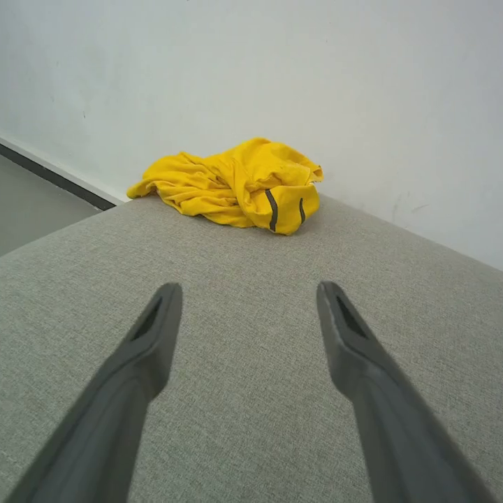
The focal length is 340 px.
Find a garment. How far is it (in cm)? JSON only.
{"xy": [244, 187], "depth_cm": 36.2}
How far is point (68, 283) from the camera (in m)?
0.282
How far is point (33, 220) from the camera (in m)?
1.015
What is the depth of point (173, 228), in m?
0.369
